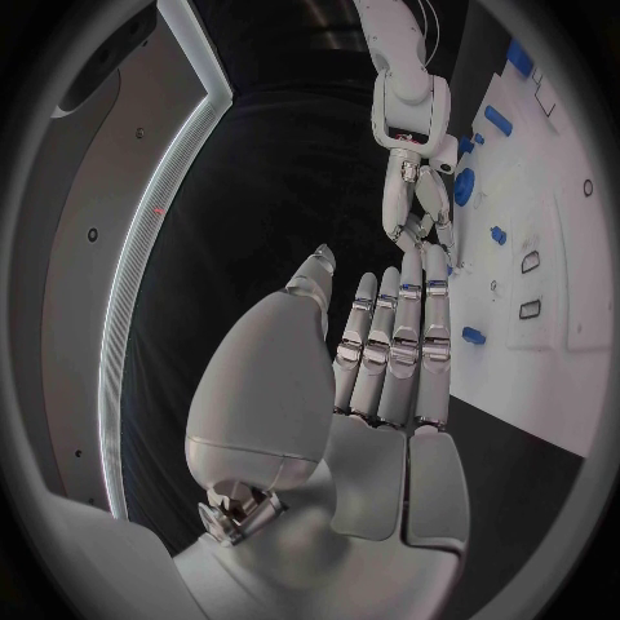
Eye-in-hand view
pixel <292, 238> observed depth - 69.8 cm.
camera-to-pixel <218, 257> distance - 76.5 cm.
real distance pixel <292, 238> to pixel <314, 172> - 29.0 cm.
pixel <304, 191> z-depth - 71.3 cm.
